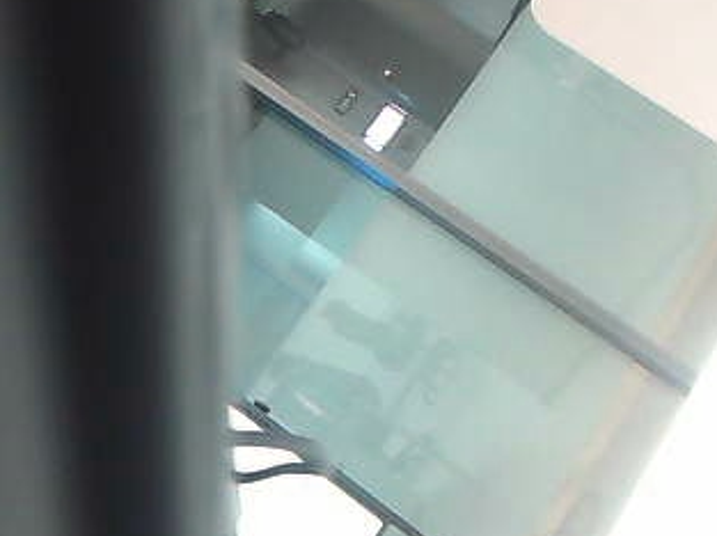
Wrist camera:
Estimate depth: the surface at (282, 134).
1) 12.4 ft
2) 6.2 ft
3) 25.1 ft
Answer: 1) 12.4 ft
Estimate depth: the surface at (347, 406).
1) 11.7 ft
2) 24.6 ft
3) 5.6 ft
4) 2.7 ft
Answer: 1) 11.7 ft
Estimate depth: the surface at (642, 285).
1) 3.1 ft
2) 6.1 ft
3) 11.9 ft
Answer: 3) 11.9 ft
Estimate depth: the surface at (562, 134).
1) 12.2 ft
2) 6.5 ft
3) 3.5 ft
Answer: 1) 12.2 ft
